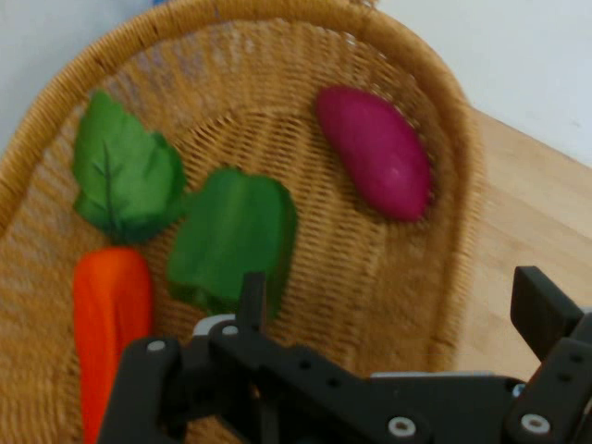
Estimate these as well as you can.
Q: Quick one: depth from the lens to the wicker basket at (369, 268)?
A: 34.2 cm
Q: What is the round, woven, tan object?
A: A wicker basket
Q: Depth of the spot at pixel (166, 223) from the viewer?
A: 35.6 cm
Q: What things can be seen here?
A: Wicker basket, green pepper, orange vegetable with leafy top, magenta vegetable, black gripper
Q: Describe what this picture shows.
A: A black gripper is over a wicker basket holding a green pepper, an orange carrot-like vegetable with a green leafy top, and a magenta vegetable.
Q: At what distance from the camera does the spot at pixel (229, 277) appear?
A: 28.3 cm
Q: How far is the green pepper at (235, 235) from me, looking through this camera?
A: 29.0 cm
